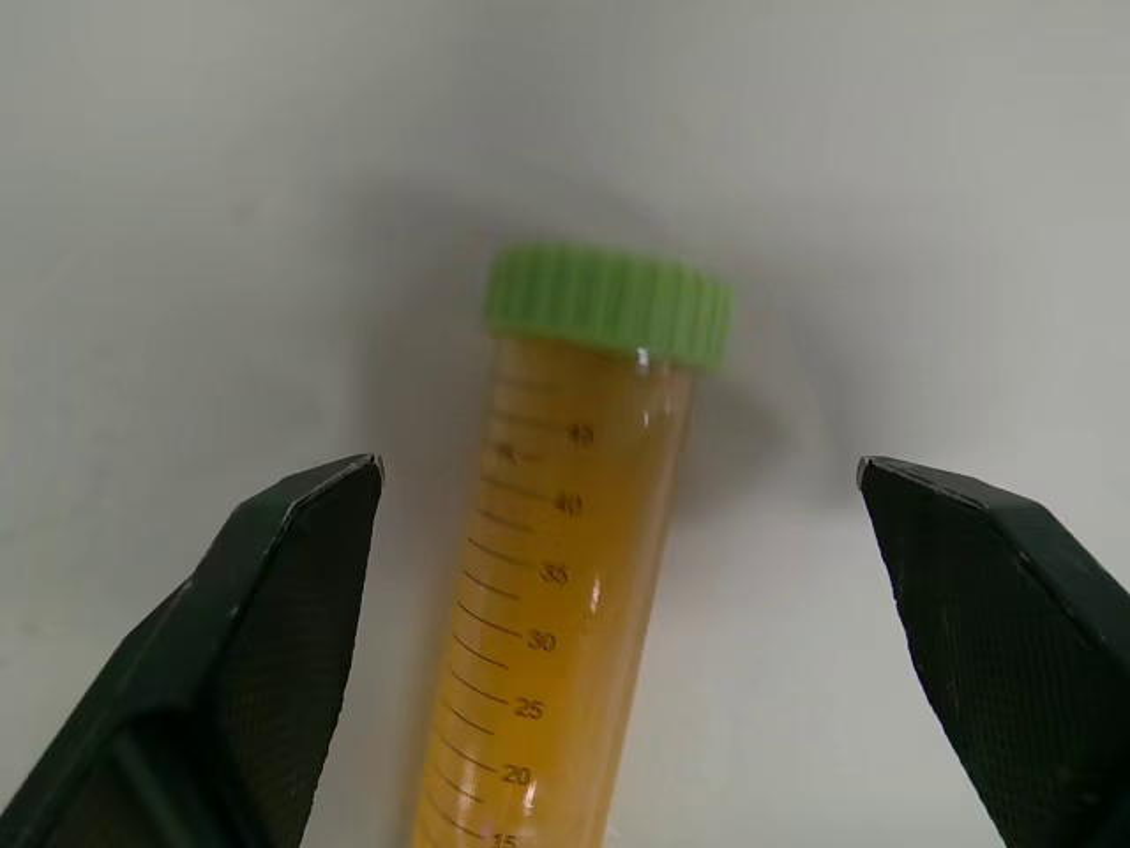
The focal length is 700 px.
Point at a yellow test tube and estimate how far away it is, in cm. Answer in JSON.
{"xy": [606, 334], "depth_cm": 9.5}
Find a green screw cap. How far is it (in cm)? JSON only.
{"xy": [587, 295], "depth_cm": 9.5}
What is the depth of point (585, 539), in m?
0.095
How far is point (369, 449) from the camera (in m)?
0.120
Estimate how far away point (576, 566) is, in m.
0.094
